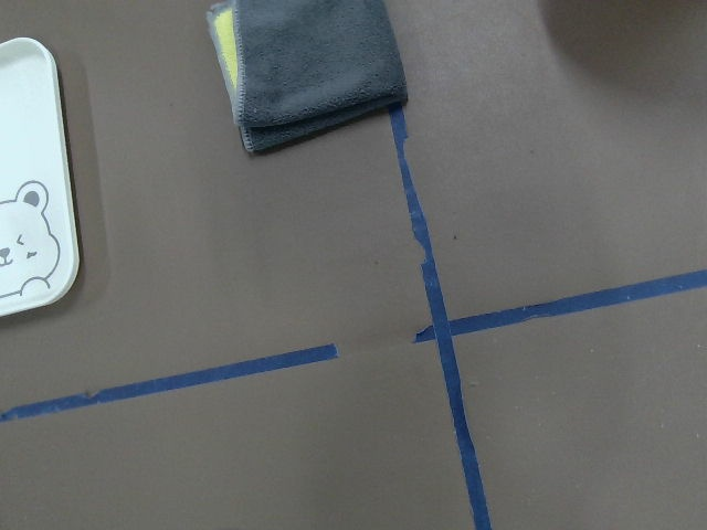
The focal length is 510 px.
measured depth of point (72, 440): 0.382 m
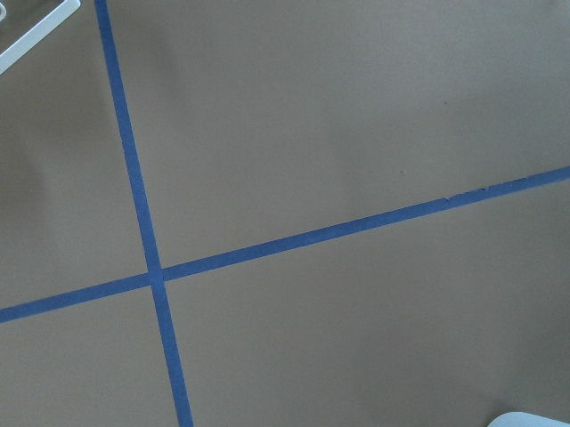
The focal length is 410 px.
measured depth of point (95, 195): 0.321 m
